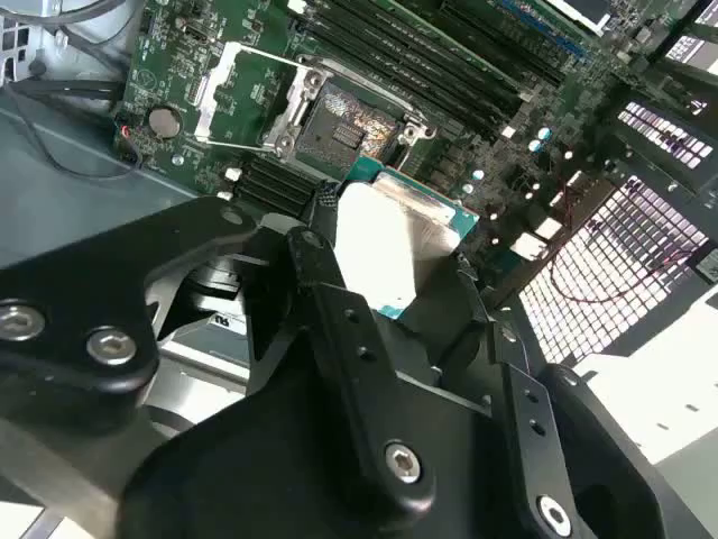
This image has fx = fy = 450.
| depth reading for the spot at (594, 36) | 21 centimetres. |
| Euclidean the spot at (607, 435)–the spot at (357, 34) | 25 centimetres. |
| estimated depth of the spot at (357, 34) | 27 centimetres. |
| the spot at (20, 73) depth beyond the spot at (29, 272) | 22 centimetres. |
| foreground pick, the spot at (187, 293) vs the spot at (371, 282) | The spot at (187, 293). |
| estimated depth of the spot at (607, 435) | 10 centimetres. |
